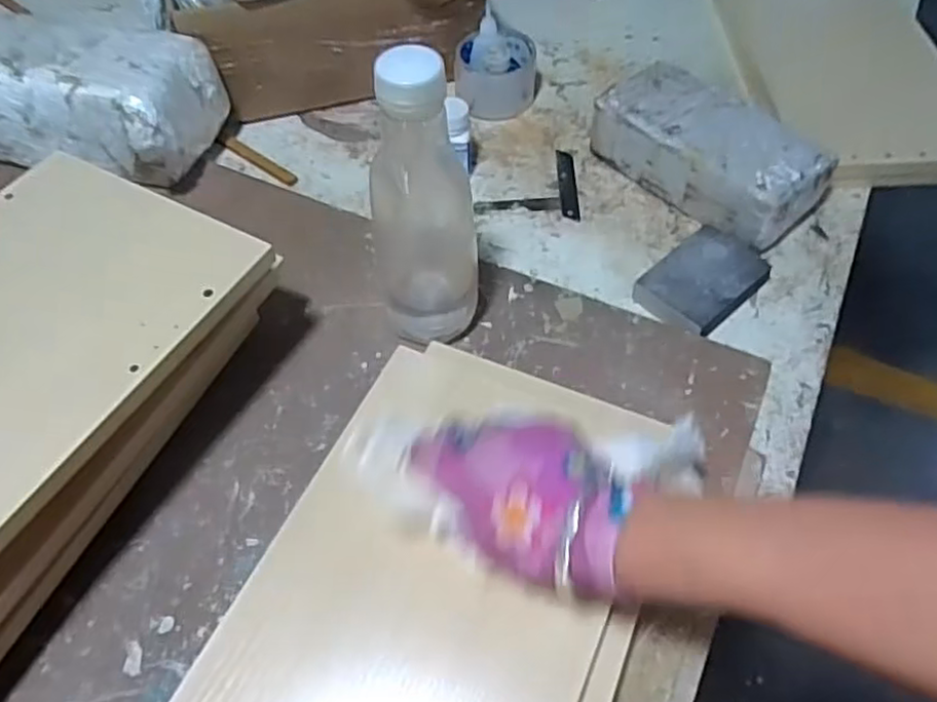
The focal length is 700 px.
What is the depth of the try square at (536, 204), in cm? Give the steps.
Endpoints: (474, 203), (580, 212)
Physical span ≈ 10.6 cm
Span in pixels = √((580 - 474)² + (212 - 203)²) = 106 px
Depth = focal length × physical span / span in pixels = 700 × 10.6 / 106 = 70.0 cm
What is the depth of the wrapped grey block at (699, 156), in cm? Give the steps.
Endpoints: (601, 92), (806, 215)
Physical span ≈ 22.2 cm
Span in pixels = √((806 - 601)² + (215 - 92)²) = 239 px
Depth = focal length × physical span / span in pixels = 700 × 22.2 / 239 = 65.0 cm
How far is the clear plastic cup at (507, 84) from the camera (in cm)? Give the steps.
Endpoints: (506, 29), (505, 120)
Physical span ≈ 9.6 cm
Span in pixels = √((506 - 505)² + (120 - 29)²) = 91 px
Depth = focal length × physical span / span in pixels = 700 × 9.6 / 91 = 73.8 cm
